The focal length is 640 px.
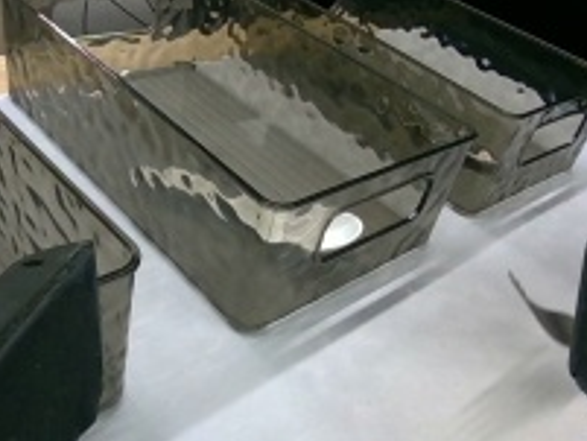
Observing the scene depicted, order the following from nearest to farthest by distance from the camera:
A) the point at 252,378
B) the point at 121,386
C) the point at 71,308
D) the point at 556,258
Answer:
the point at 71,308
the point at 121,386
the point at 252,378
the point at 556,258

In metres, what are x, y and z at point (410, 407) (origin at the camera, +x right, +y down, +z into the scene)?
(0.052, 0.084, 0.283)

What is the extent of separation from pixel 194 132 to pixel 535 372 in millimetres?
260

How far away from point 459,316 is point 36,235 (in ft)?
0.708

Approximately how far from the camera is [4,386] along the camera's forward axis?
0.069 meters

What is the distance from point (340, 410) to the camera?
0.898ft

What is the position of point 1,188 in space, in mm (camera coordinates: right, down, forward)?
(-135, -15, 292)

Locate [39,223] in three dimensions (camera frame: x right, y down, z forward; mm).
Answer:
(-108, 1, 269)

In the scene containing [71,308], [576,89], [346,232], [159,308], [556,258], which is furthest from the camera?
[576,89]

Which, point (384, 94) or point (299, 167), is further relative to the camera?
point (299, 167)

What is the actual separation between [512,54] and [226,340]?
14.56 inches

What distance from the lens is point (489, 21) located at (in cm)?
53.5

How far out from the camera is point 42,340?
0.078m

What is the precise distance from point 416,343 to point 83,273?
24.9 centimetres

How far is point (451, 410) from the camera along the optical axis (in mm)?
286

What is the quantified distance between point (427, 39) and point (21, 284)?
0.545m

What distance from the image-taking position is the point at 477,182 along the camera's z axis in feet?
1.337

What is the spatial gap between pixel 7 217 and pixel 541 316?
28.4 cm

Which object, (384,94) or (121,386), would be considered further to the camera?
(384,94)

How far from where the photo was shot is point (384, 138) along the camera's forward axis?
1.296 ft

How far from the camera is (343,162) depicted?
0.425m

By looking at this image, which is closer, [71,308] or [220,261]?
[71,308]

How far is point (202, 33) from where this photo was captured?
1.618 ft
